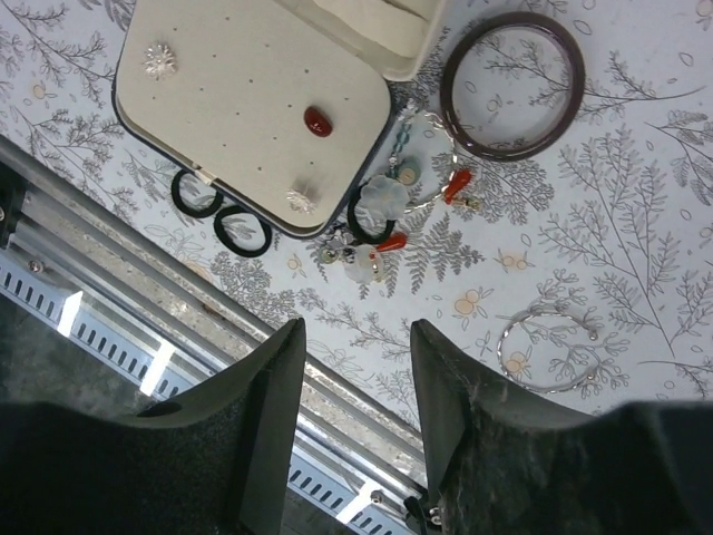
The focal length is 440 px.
Tell me how far into the scene the point at (x=672, y=149) sits, measured from the camera.
Answer:
243 millimetres
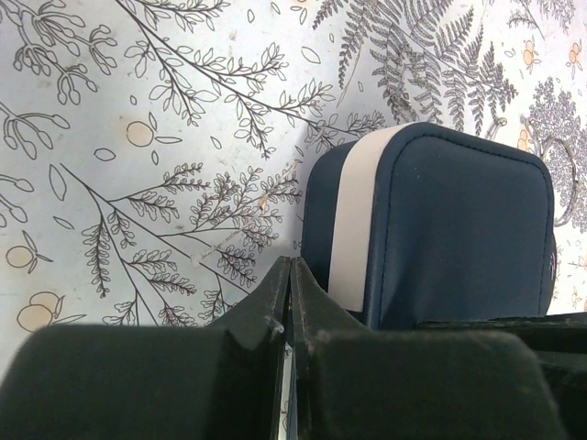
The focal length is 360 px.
Tell me how far into the scene the point at (x=209, y=219) sits, measured from the camera.
Answer:
139 millimetres
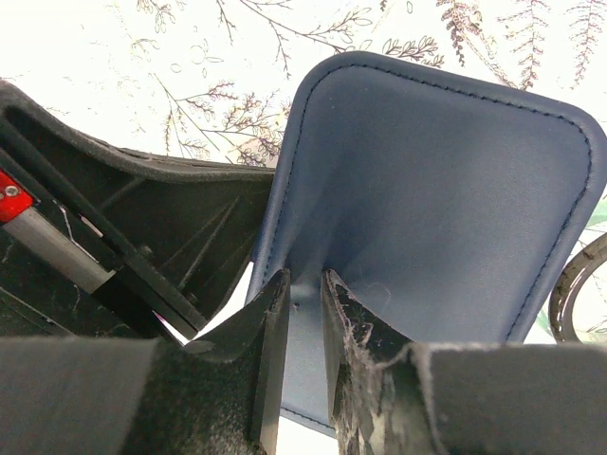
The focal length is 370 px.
Tell me how far into the scene the point at (x=198, y=185) sits, measured from the camera.
Answer:
137 millimetres
